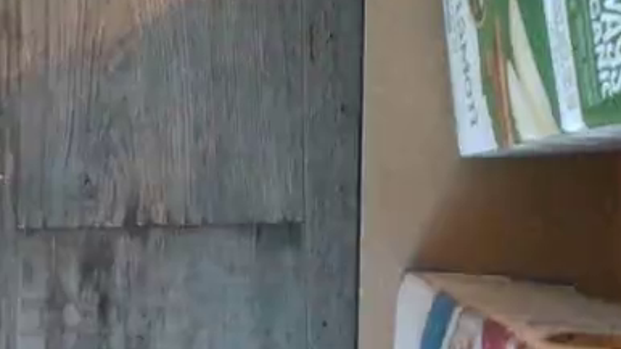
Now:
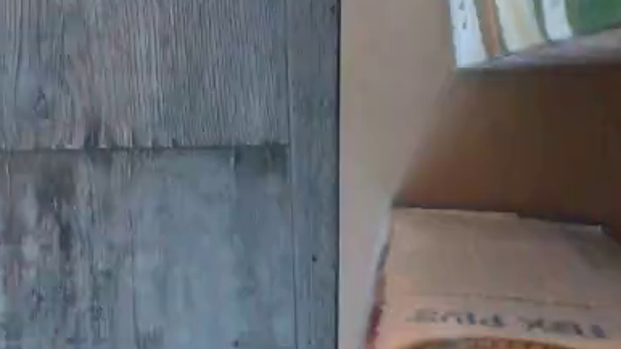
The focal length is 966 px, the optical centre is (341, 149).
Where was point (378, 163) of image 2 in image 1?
[394, 235]
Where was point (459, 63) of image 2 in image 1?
[463, 152]
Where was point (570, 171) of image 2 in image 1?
[552, 243]
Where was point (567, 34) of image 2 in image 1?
[580, 128]
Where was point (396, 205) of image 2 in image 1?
[409, 270]
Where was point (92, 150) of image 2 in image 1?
[130, 227]
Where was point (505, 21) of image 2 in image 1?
[521, 118]
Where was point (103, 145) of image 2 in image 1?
[140, 223]
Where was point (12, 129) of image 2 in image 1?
[59, 209]
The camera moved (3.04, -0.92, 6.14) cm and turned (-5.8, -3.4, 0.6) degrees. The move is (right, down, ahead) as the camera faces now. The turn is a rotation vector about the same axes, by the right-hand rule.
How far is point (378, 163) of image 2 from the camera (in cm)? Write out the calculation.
Same point in image 1: (394, 235)
Lens distortion: small
With the camera's turn undone = (394, 235) rotated by (5.8, 3.4, -0.6) degrees = (452, 136)
Shift in x = 452 - 378 = 74 px
Pixels from centre = 452 - 341 = 111 px
Depth = (focal length * move right - pixels from centre * move ahead) / shift = (966 * 3.04 - 111 * 6.14) / 74 = (2936.64 - 681.54) / 74 = 2255.1 / 74 = 30.5 cm
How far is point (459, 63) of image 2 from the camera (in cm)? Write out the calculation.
Same point in image 1: (463, 152)
Lens distortion: small
With the camera's turn undone = (463, 152) rotated by (5.8, 3.4, -0.6) degrees = (522, 52)
Shift in x = 522 - 459 = 63 px
Pixels from centre = 522 - 341 = 181 px
Depth = (focal length * move right - pixels from centre * move ahead) / shift = (966 * 3.04 - 181 * 6.14) / 63 = (2936.64 - 1111.34) / 63 = 1825.3 / 63 = 29.0 cm
